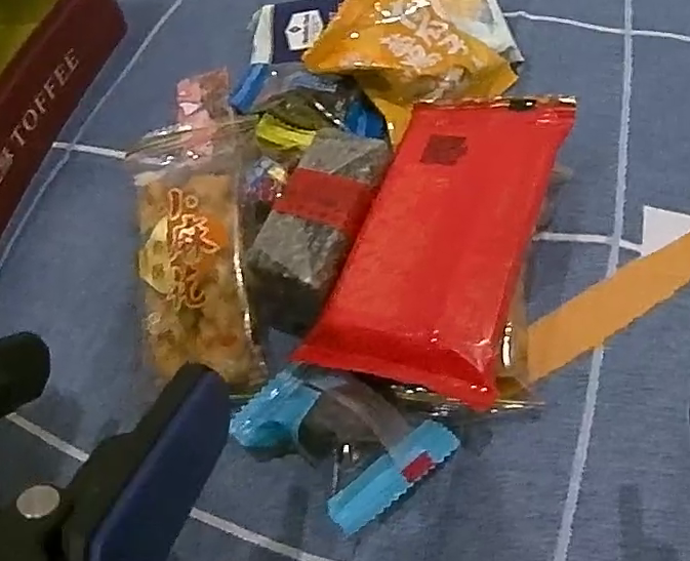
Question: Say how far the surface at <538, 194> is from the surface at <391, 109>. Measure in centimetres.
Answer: 8.5 centimetres

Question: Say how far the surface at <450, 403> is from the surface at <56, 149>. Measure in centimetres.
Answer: 22.5 centimetres

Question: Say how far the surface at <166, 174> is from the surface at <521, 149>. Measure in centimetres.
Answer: 12.4 centimetres

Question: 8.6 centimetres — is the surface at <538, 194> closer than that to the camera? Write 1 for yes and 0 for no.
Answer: 0

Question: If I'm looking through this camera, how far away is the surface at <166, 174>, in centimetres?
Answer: 21.8 centimetres

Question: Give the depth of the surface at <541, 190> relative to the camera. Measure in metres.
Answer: 0.185 metres

